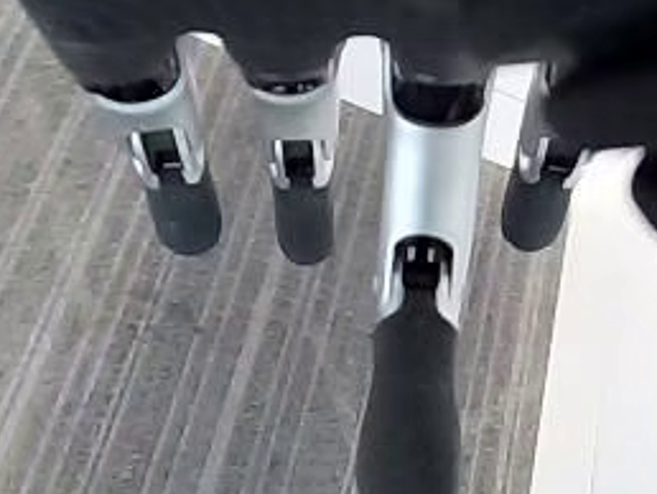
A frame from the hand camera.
- For this image, is the spot at pixel column 62, row 390 less than 1000 millimeters away from the camera? Answer yes or no.
- Yes.
- Distance of the spot at pixel column 429, row 169 from camera < 80 millimeters? Answer yes or no.
- No.
- Tell me how far into the scene the spot at pixel column 518, row 289 sits, measured from the camera.
- 718 millimeters.
- the depth at the spot at pixel column 518, row 479?
- 648 millimeters.
- Work out how far the spot at pixel column 635, row 485 is from the camera's viewpoint.
- 520 millimeters.
